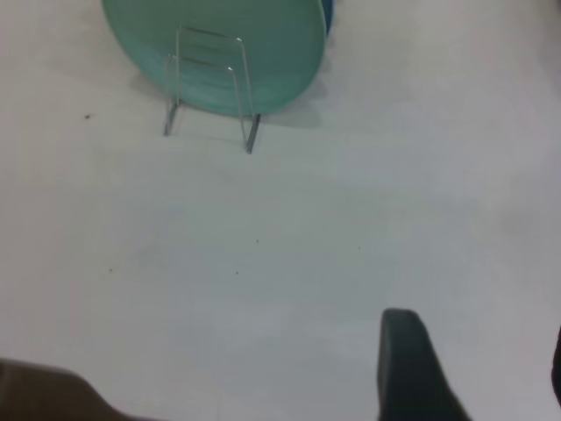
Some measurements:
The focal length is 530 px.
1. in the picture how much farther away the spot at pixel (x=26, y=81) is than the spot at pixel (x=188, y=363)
13.7 centimetres
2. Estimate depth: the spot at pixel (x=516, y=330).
44.4 centimetres
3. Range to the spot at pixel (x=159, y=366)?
41.4 centimetres
